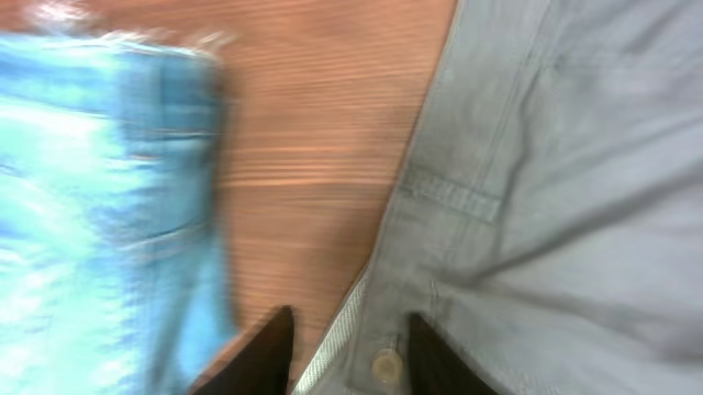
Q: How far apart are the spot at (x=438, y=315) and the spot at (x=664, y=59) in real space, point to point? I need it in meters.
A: ~0.163 m
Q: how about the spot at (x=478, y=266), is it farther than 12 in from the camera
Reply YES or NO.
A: NO
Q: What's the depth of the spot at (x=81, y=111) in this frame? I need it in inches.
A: Maybe 7.4 in.
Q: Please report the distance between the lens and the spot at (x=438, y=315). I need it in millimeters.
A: Somewhere near 189 mm.
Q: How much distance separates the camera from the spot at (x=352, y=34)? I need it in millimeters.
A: 209 mm, roughly.
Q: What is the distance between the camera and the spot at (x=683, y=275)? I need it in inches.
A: I'd say 6.3 in.
